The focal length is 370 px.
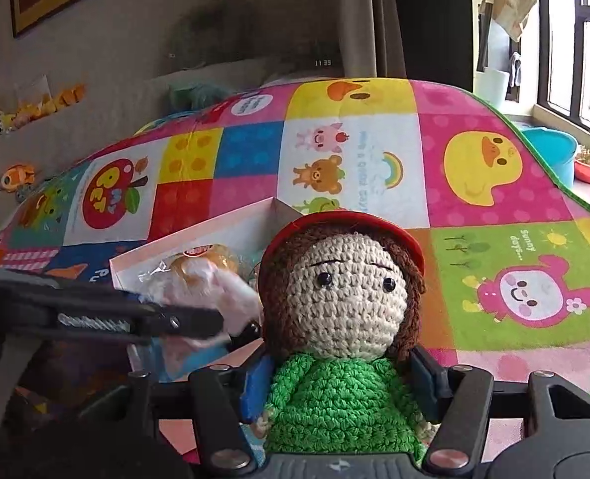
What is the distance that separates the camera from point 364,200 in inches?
18.89

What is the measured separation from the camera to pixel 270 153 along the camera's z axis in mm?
532

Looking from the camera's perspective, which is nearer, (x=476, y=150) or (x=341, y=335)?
(x=341, y=335)

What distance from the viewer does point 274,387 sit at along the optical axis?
0.107 meters

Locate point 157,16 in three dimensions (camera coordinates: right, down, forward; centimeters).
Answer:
(-59.3, -91.9, 125.6)

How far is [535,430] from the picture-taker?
0.054m

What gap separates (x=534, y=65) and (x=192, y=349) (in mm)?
4012

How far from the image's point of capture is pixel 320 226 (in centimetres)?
13.0

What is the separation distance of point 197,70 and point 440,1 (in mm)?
822

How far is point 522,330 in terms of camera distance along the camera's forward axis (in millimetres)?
278

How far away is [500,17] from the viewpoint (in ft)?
3.566

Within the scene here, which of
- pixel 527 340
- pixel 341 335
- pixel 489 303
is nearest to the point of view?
pixel 341 335

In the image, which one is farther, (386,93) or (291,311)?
(386,93)

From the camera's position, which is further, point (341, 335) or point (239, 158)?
point (239, 158)

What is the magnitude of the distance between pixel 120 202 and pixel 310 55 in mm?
827

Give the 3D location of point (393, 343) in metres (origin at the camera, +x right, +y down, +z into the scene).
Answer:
(0.033, 0.035, 0.117)

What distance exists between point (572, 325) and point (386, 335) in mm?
272

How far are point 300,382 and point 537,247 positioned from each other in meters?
0.371

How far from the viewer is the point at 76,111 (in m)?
1.304

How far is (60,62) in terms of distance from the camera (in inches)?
55.56

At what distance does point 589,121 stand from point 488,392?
325.6 centimetres

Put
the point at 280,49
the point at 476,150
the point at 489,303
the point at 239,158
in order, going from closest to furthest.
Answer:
the point at 489,303
the point at 476,150
the point at 239,158
the point at 280,49

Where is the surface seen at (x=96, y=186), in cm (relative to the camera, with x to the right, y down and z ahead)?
(-35.7, -9.8, 59.4)
